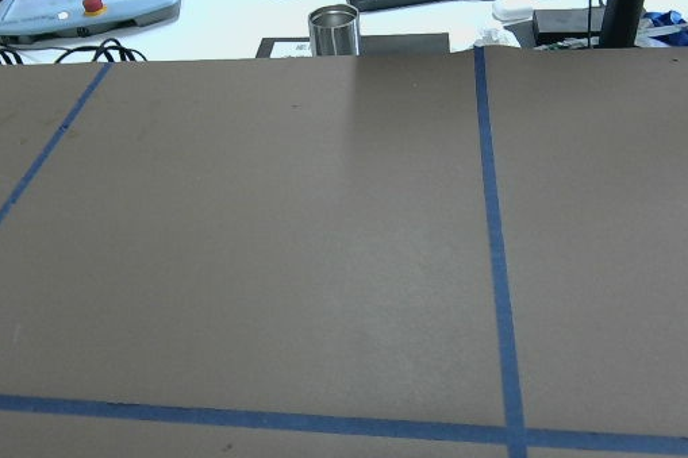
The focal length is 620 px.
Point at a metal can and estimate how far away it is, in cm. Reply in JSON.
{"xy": [334, 27], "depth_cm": 66.8}
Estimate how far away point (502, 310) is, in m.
0.40
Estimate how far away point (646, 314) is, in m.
0.39
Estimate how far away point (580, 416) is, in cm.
34.7
